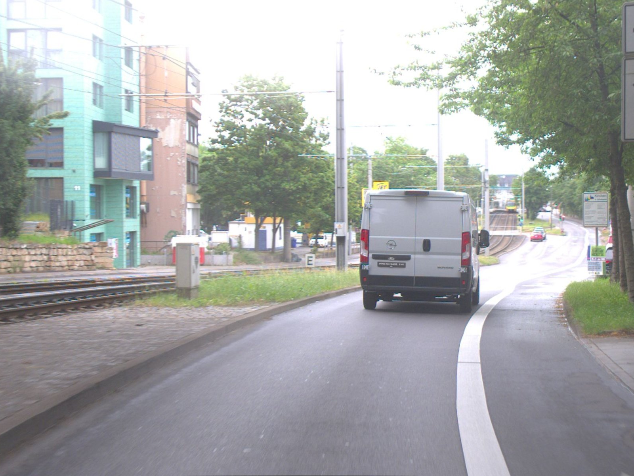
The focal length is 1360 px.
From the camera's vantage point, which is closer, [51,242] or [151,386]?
[151,386]

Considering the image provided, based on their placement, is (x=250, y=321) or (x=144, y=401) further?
(x=250, y=321)

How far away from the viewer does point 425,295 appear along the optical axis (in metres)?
24.2

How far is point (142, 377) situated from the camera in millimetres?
12597

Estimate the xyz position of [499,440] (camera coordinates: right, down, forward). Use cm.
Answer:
(127, 140, 949)

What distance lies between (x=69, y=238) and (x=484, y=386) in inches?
2096

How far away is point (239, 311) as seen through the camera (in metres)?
20.7

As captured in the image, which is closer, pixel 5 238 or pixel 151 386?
pixel 151 386

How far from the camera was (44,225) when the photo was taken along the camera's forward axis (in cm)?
7142

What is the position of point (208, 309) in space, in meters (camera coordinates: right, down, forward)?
(-1.75, 1.16, 21.90)

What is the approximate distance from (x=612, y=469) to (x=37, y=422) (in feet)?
12.5

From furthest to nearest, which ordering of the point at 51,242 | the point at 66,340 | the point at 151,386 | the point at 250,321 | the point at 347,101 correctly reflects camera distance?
the point at 51,242, the point at 347,101, the point at 250,321, the point at 66,340, the point at 151,386

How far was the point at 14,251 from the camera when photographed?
57.5 m

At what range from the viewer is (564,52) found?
24.9 meters

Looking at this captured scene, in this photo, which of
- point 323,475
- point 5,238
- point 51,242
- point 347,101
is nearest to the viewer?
point 323,475

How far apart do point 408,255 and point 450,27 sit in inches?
197

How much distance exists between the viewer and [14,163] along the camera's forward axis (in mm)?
59091

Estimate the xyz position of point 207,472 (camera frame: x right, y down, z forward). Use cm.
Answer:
(-65, 138, 806)

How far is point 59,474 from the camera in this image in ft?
25.9

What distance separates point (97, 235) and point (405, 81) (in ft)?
179

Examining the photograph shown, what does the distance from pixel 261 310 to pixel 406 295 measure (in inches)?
161

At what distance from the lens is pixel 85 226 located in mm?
78860

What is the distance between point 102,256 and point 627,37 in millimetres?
46483
